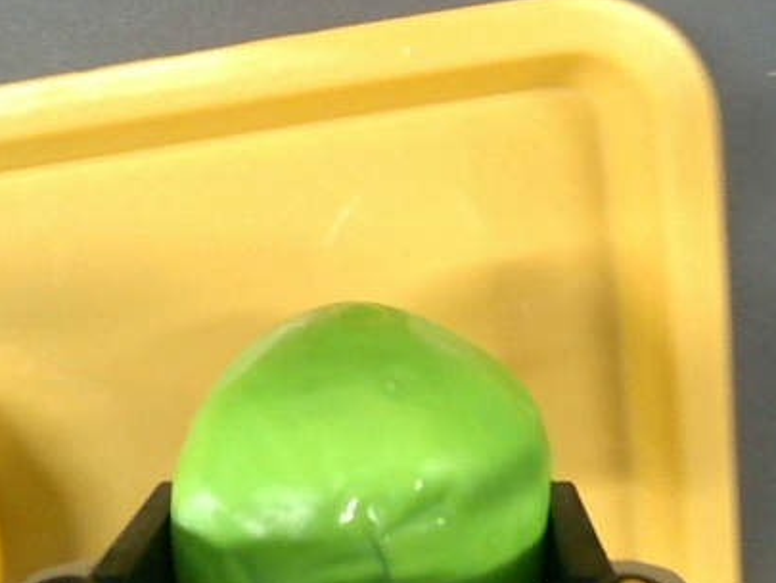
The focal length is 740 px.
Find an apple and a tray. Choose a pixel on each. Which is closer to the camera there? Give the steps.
Apple: at (363, 478), depth ≈ 12.1 cm
Tray: at (31, 265), depth ≈ 22.5 cm
Compare the depths: 12.1 < 22.5
Closer: apple
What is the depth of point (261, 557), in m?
0.12
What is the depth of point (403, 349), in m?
0.14
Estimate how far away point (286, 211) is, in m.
0.22
